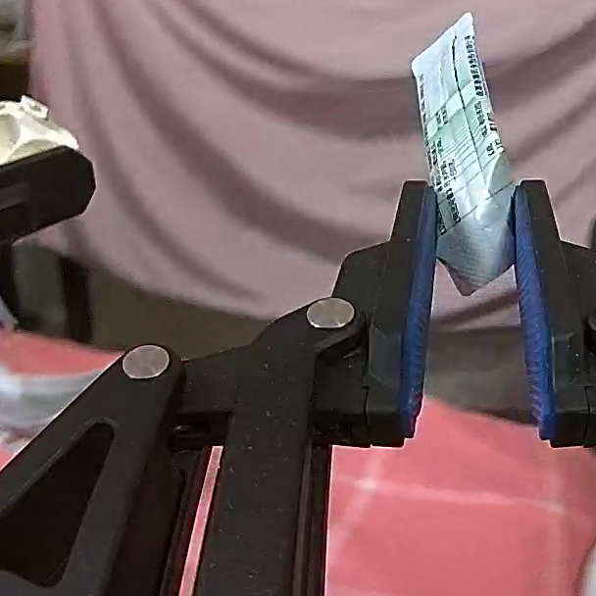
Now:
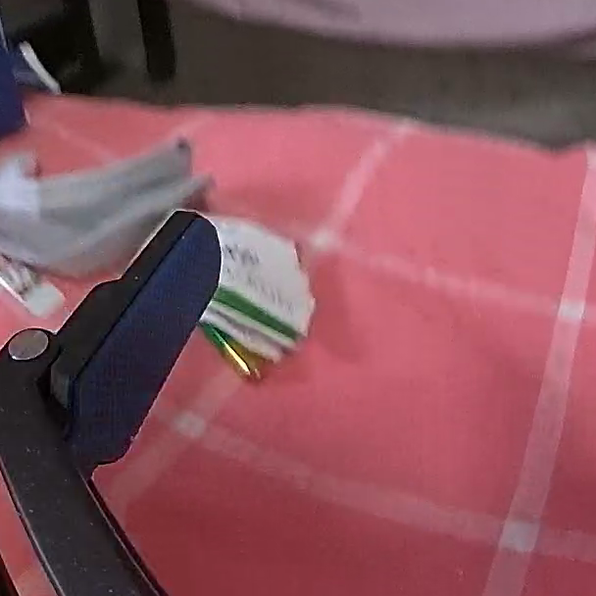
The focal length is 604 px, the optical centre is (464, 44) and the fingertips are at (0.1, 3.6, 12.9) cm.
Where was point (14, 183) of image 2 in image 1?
out of view
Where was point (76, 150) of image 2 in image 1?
[40, 365]
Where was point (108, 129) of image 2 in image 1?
[57, 358]
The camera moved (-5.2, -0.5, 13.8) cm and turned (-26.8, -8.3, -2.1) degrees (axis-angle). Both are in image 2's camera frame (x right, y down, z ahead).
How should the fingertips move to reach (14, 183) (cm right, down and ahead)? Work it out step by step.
Same point in image 1: out of view, so can't triangulate
Depth: about 18.6 cm
Right of the camera: about -17.9 cm
Down from the camera: about 5.6 cm
Offset = (right, down, depth) - fingertips = (-17.9, 5.6, 18.6) - (0.1, 3.6, 12.9) = (-18.0, 2.0, 5.7) cm
Would closing now pinch that exact spot? no
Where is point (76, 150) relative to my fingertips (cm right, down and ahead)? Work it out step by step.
Same point in image 1: (40, 365)
Lens distortion: too large to triangulate
Depth: about 26.6 cm
Right of the camera: about -20.4 cm
Down from the camera: about 5.6 cm
Offset = (right, down, depth) - fingertips = (-20.4, 5.6, 26.6) - (0.1, 3.6, 12.9) = (-20.5, 2.0, 13.7) cm
Would closing now pinch that exact spot? no
